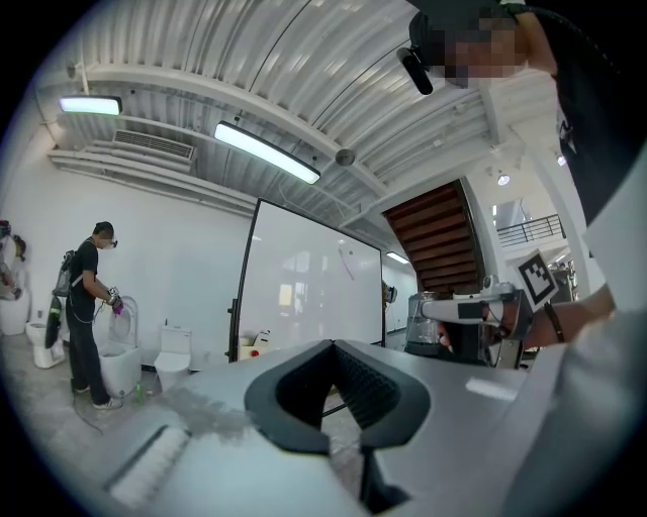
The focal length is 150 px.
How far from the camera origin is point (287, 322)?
777 millimetres

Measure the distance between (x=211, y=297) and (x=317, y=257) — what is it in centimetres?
173.8

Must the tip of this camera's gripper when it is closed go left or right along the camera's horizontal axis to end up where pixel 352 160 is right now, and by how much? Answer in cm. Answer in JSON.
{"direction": "right", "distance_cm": 23.0}

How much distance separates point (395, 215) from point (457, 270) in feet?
5.35

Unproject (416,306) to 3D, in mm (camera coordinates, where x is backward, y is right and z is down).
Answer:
(-2285, 1477, 763)

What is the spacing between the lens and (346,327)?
1.02 m

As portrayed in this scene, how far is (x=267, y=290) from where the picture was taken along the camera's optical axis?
2.440 feet

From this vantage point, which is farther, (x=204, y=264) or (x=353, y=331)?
(x=204, y=264)

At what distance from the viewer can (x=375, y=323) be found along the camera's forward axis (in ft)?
4.04

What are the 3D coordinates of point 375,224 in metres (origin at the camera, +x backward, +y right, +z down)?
(-2.638, 0.865, -0.658)

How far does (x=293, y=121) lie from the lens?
1.11 metres

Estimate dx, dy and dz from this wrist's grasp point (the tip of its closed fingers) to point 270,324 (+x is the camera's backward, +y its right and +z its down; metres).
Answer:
(-0.607, -0.300, 0.272)

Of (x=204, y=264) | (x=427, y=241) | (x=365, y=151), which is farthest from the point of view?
(x=427, y=241)

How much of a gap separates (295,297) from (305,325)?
178 mm

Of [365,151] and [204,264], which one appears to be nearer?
[365,151]

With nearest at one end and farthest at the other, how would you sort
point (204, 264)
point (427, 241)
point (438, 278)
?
point (204, 264)
point (427, 241)
point (438, 278)

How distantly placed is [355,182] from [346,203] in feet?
1.16

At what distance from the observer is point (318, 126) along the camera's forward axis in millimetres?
1280

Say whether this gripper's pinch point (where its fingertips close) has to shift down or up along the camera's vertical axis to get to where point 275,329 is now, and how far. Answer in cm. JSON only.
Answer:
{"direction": "down", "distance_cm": 30.4}

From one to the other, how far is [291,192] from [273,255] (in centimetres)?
179.6

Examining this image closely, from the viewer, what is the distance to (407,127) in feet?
3.86

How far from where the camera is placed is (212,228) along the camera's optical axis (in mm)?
1895

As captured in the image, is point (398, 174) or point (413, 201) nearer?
point (398, 174)

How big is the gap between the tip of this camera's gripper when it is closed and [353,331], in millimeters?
1070

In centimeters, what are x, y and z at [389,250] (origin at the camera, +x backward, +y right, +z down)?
(-366.1, 156.0, -25.4)

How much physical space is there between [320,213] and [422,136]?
1984mm

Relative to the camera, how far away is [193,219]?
5.666ft
